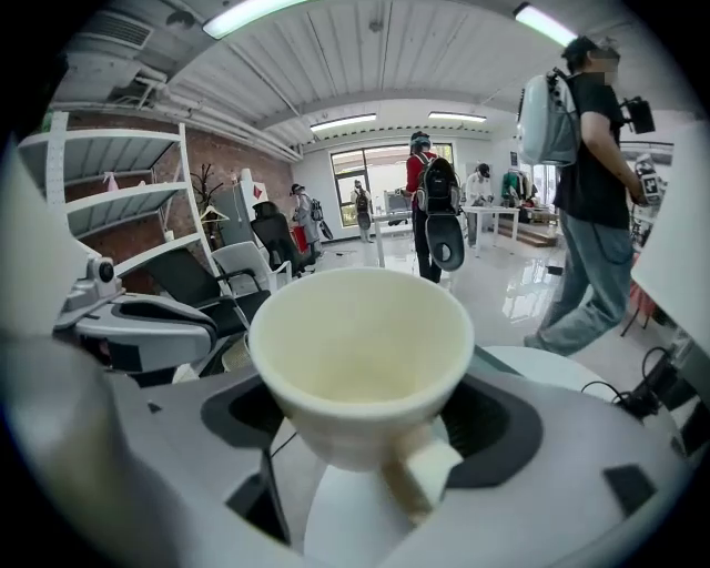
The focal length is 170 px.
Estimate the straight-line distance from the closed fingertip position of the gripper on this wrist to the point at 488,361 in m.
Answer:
0.278

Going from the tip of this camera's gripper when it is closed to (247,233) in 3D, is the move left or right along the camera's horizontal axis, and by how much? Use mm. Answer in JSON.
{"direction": "left", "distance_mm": 1354}

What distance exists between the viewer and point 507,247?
253.4 cm

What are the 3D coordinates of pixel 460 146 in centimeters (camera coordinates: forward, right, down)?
(340.5, 274.3, -363.6)

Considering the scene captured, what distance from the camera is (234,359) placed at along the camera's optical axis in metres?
0.939

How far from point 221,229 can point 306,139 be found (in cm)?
340.9

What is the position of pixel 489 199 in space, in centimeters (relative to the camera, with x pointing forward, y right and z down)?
(232.0, 226.8, -143.2)

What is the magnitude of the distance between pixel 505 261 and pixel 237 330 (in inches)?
127.49

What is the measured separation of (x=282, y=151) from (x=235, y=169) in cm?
141.9

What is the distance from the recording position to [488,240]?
3079mm

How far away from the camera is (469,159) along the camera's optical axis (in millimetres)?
3515

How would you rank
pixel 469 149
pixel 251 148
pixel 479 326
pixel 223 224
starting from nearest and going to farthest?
pixel 479 326, pixel 223 224, pixel 251 148, pixel 469 149

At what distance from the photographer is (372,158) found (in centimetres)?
395.6

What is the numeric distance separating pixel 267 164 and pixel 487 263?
14.951ft

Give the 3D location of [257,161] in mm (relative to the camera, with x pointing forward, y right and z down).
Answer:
(2630, -2025, -2394)

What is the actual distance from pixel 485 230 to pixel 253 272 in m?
4.908

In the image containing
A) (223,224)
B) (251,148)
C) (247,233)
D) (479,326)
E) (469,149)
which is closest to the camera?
(479,326)

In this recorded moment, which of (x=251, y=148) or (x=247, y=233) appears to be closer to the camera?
(x=247, y=233)

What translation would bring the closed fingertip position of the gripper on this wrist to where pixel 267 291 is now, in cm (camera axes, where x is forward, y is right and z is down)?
(115.2, -73.3, 2.8)

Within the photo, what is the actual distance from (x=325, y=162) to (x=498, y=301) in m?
4.800

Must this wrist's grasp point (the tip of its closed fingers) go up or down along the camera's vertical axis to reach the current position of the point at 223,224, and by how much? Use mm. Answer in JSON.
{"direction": "up", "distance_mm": 696}

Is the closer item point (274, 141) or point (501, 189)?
point (274, 141)

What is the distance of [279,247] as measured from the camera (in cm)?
169.4

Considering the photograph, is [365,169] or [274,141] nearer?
[274,141]

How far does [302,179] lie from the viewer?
13.352 feet

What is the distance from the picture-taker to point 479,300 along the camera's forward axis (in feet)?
4.684

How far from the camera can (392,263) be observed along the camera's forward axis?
261.5cm
